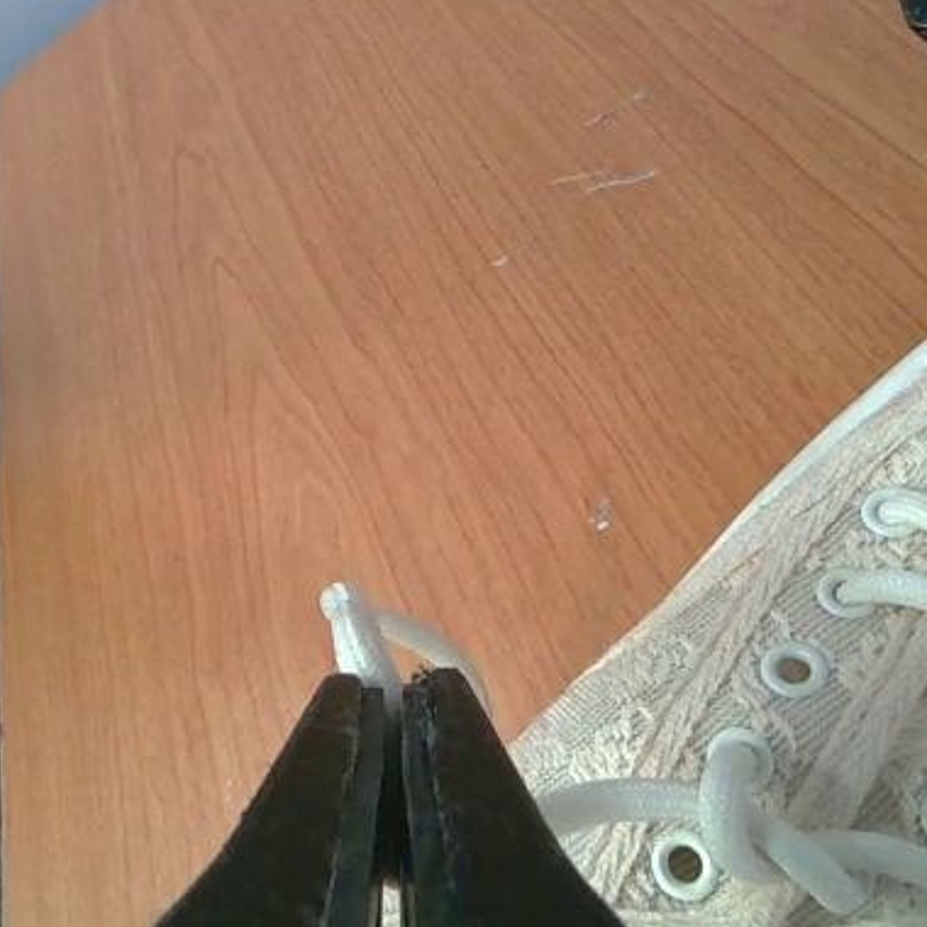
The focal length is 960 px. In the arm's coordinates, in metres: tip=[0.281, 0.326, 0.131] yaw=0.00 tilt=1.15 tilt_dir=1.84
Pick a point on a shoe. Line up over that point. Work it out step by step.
Shoe: at (872, 750)
Spot straight below the gripper: (568, 811)
Offset right in the picture ≈ 0.037 m
Offset up in the picture ≈ 0.006 m
Picture right, in the arm's axes = (cos(yaw), sin(yaw)) = (cos(0.00), sin(0.00)) = (1.000, 0.000)
Picture up, in the arm's axes = (-sin(yaw), cos(yaw)) = (0.000, 1.000)
Move = offset right * picture right + offset up * picture up = 0.037 * (1.000, 0.000) + 0.006 * (0.000, 1.000) = (0.037, 0.006) m
Target = tip + move = (0.281, 0.326) + (0.037, 0.006) = (0.318, 0.332) m
Distance to move = sqrt(0.037^2 + 0.006^2) = 0.037 m
Lined up to begin with (within 0.02 m)? 0.037 >= 0.02, so no
